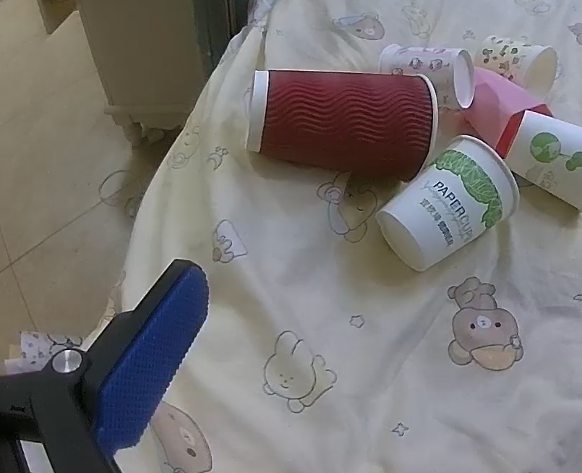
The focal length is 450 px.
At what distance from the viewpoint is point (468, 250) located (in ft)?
1.024

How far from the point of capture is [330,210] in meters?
0.326

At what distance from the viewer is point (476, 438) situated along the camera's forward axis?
223 mm

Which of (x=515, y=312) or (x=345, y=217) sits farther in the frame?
(x=345, y=217)

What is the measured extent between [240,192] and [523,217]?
222mm

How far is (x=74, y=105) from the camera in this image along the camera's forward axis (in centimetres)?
125.7

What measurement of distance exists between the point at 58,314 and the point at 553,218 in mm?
963

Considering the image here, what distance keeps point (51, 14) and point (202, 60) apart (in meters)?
0.539

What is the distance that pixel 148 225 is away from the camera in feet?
1.132

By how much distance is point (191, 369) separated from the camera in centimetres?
24.9

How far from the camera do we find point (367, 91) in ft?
0.977

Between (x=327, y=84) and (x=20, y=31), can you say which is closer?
(x=327, y=84)

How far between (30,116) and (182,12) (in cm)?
84.5

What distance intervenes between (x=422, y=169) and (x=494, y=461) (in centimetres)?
20.9

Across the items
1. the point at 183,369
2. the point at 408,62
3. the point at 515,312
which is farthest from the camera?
the point at 408,62

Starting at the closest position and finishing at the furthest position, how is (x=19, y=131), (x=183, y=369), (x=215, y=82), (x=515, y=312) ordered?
(x=183, y=369)
(x=515, y=312)
(x=215, y=82)
(x=19, y=131)

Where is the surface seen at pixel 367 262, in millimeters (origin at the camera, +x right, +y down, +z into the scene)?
(54, 19, 315)

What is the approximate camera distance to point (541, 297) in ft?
0.929

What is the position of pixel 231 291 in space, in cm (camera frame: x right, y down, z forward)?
(-3.7, 3.4, 27.1)

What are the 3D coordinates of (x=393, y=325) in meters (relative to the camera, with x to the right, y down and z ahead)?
(0.064, 0.060, 0.284)

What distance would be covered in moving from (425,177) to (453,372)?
0.131m

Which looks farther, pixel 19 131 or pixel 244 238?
pixel 19 131

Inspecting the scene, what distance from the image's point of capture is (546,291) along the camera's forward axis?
0.286m
